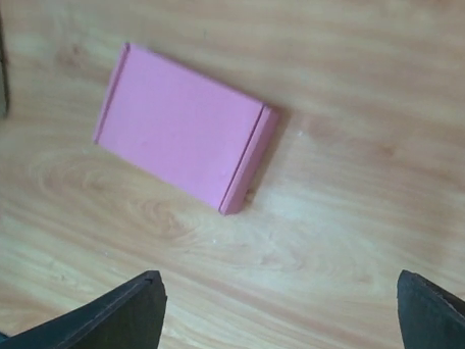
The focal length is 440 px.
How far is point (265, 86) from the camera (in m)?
0.319
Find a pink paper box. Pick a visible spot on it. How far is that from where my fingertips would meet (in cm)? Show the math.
Where the fingertips would meet: pixel (262, 283), depth ≈ 14.9 cm
Pink paper box: pixel (184, 126), depth ≈ 31.7 cm
Ahead = object depth - fingertip depth = 31.7 - 14.9 = 16.8 cm
Right of the fingertips ≈ -6.4 cm
Down from the fingertips ≈ -9.3 cm
Total distance = √(ahead² + right² + down²) = √(16.8² + (-6.4)² + (-9.3)²) = 20.2 cm
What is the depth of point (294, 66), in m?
0.311
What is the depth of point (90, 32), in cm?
36.3
